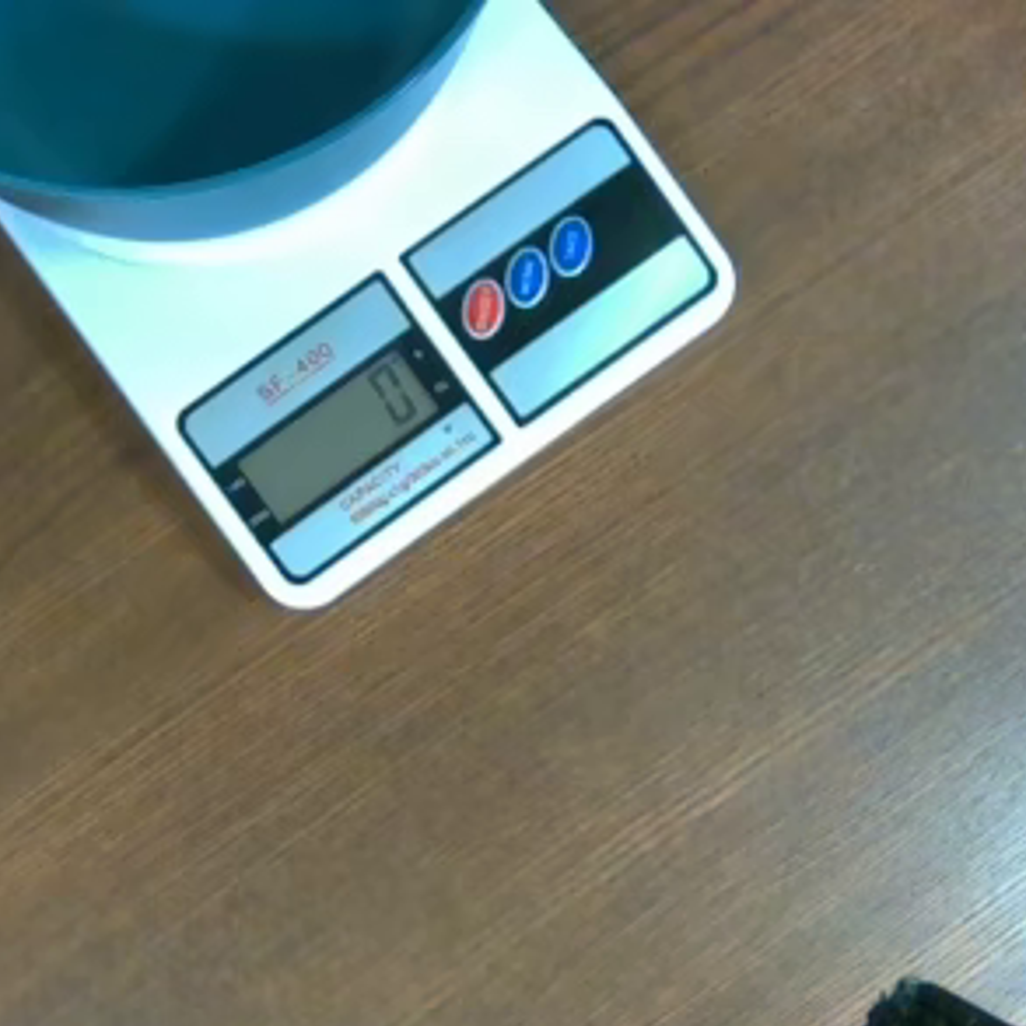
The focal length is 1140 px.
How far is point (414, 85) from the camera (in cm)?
22.4
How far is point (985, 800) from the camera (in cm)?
30.4
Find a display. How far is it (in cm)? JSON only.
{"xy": [376, 404], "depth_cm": 30.1}
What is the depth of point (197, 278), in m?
0.300
